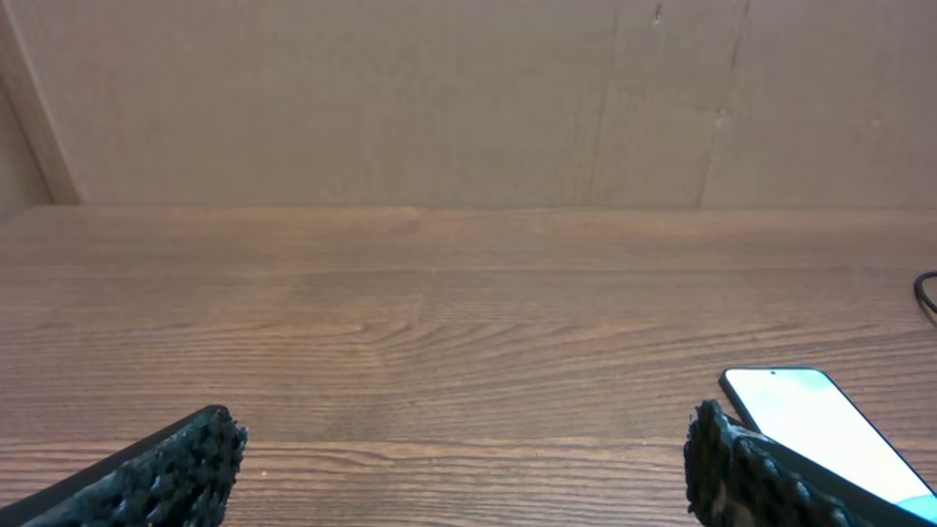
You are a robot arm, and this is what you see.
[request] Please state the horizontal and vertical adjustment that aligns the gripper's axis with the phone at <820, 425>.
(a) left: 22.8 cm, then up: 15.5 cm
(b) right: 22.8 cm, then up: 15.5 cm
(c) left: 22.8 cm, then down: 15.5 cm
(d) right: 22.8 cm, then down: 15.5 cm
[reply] d
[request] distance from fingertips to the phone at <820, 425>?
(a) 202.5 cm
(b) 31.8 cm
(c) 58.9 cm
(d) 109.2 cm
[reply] b
